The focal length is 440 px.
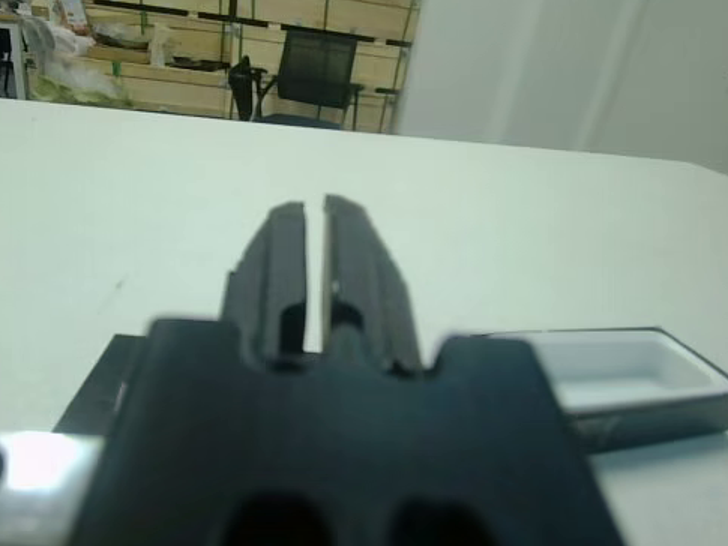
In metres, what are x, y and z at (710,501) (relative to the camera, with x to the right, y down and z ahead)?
(0.121, 0.080, 0.171)

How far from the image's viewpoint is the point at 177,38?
219.3 centimetres

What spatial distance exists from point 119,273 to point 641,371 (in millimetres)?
259

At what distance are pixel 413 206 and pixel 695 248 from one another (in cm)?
25.6

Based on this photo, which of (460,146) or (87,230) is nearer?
(87,230)

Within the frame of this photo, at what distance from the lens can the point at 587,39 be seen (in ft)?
7.723

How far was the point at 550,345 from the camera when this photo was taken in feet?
0.653

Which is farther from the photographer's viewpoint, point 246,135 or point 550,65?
point 550,65

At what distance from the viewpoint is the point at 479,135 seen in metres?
2.515

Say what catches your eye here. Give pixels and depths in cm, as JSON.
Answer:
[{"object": "box", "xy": [638, 380], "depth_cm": 22.1}]

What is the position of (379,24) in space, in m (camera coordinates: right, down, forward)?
(0.080, -1.289, 2.247)

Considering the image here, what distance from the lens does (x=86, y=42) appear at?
6.445ft

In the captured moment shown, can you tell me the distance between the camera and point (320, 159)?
486mm

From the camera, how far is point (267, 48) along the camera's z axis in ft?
7.237

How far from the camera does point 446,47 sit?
2.268 meters

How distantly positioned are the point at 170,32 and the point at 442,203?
2393 mm

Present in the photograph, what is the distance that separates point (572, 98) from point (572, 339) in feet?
8.830

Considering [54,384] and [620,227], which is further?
[620,227]
